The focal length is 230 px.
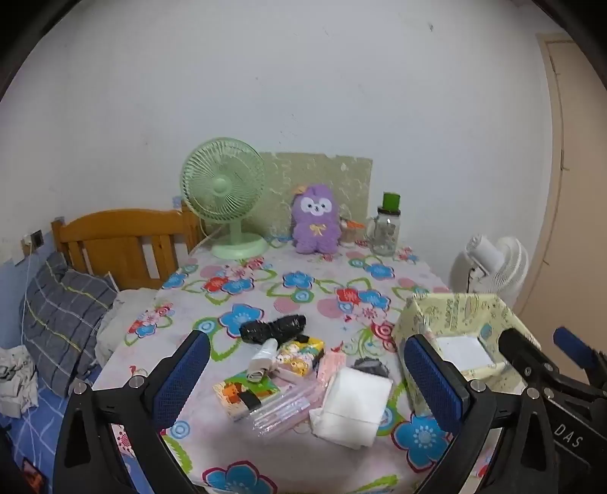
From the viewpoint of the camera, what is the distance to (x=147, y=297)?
0.556 m

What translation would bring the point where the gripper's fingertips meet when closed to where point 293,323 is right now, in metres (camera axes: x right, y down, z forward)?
(-0.020, 0.055, 0.228)

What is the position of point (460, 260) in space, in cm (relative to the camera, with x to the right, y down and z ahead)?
(67.8, -2.2, 86.3)

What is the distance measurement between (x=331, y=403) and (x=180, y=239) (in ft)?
2.541

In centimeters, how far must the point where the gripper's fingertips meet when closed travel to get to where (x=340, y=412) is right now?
15.3

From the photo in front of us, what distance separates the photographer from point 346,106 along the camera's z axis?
1.990 feet

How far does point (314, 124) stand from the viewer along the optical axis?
63.3 cm

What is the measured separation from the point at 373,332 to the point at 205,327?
29.5 cm

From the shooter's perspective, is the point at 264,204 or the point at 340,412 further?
the point at 264,204

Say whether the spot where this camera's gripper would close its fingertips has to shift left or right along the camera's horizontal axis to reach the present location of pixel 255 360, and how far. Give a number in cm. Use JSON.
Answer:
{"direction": "left", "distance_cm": 6.5}

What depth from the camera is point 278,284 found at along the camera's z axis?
1.694ft

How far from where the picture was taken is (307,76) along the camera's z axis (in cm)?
55.7

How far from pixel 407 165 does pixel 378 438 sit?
0.776m

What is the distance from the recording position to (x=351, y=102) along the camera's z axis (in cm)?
60.0

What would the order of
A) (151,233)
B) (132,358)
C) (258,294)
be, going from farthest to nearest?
1. (151,233)
2. (258,294)
3. (132,358)

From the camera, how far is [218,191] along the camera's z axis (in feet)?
1.610

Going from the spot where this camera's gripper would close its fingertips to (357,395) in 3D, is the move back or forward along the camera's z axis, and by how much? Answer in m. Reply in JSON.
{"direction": "forward", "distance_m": 0.096}

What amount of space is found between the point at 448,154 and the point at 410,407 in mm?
825

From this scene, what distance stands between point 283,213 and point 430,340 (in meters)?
0.626

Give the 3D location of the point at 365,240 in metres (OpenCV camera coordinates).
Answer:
(0.206, -0.086, 0.791)

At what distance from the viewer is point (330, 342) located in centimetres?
36.4

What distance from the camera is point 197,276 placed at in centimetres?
53.1

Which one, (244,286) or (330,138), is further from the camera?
(330,138)

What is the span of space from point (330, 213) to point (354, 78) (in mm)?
469

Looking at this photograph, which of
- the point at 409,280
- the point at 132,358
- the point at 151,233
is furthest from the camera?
the point at 151,233

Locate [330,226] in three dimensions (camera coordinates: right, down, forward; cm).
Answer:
(7.1, -11.2, 66.4)

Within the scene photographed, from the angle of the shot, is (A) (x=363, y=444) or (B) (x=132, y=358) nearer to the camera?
(A) (x=363, y=444)
